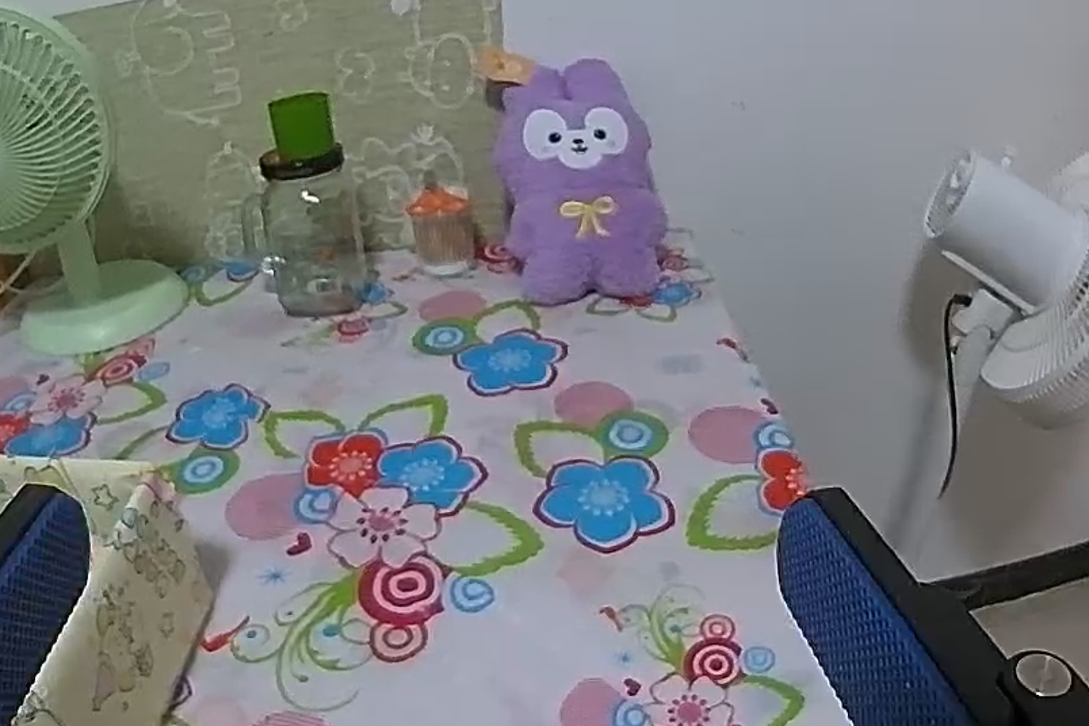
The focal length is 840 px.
Input: Looking at the purple plush bunny at x=584, y=229, how wide is it in centimeters? Leave out the unit.
Output: 12.2
Input: How far does the camera sit from the white fan at x=1081, y=266 in centimeters? Leave out the unit.
Output: 58.9
Input: How much distance separates the camera from the purple plush bunny at x=584, y=229 in centimeters? Leave out the unit.
Output: 67.7
